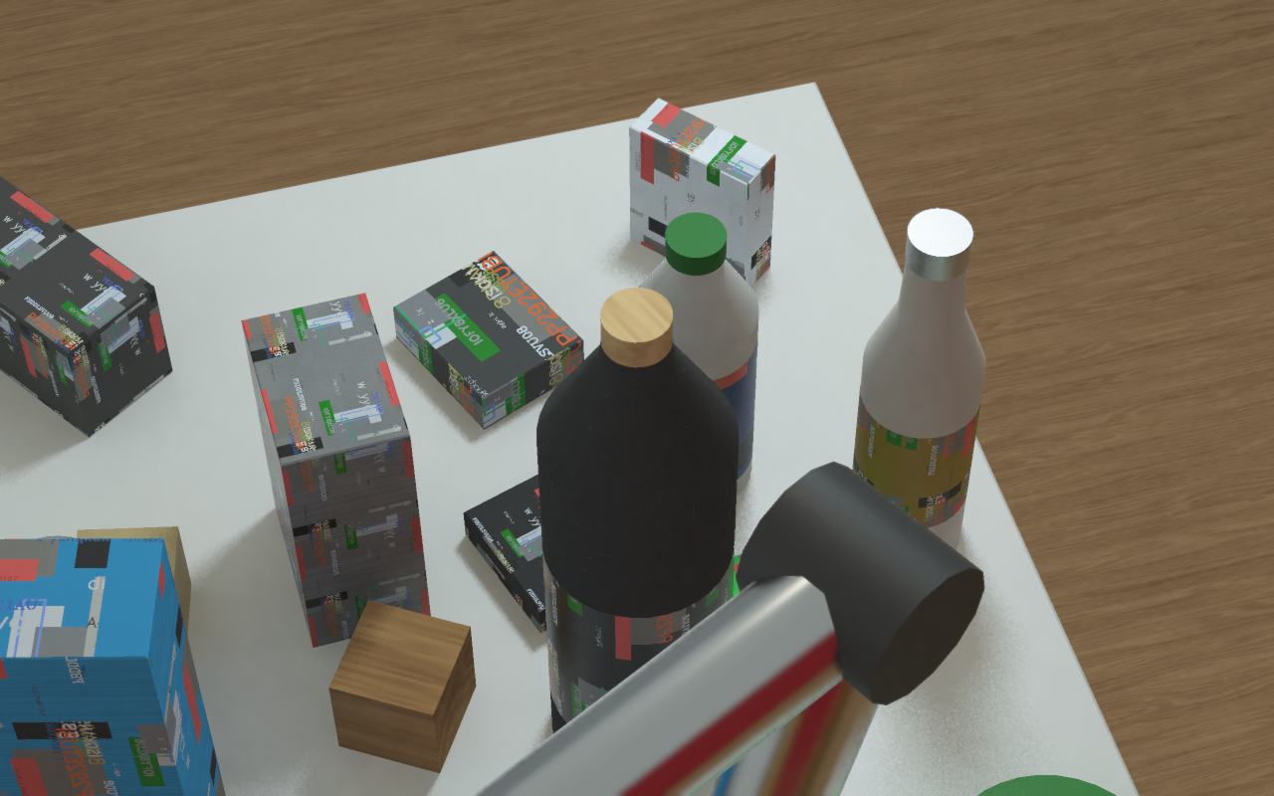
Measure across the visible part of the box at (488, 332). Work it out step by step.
True span ≈ 7.4 cm
Endpoints: (438, 381), (533, 291)
Apparent span = √((533 − 438)² + (381 − 291)²) = 131 px
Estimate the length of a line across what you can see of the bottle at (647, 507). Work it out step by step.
True span ≈ 8.5 cm
Endpoints: (541, 513), (736, 502)
Apparent span = √((736 − 541)² + (513 − 502)²) = 195 px
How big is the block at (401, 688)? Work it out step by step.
True span ≈ 7.5 cm
Endpoints: (382, 758), (422, 614)
Apparent span = √((422 − 382)² + (758 − 614)²) = 149 px
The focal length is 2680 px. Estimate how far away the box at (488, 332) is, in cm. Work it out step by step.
Depth = focal length × true span / apparent span = 2680 × 7.4 / 131 = 151.4 cm
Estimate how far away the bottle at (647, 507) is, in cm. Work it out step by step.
Depth = focal length × true span / apparent span = 2680 × 8.5 / 195 = 116.8 cm
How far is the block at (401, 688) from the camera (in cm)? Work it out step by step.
Depth = focal length × true span / apparent span = 2680 × 7.5 / 149 = 134.9 cm
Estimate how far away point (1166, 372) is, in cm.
255.8
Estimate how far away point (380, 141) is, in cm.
275.7
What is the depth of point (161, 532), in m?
1.354
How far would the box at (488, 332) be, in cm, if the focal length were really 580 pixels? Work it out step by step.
Depth = focal length × true span / apparent span = 580 × 7.4 / 131 = 32.8 cm
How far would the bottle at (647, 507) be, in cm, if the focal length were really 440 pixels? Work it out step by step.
Depth = focal length × true span / apparent span = 440 × 8.5 / 195 = 19.2 cm
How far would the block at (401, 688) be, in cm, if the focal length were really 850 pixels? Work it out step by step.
Depth = focal length × true span / apparent span = 850 × 7.5 / 149 = 42.8 cm
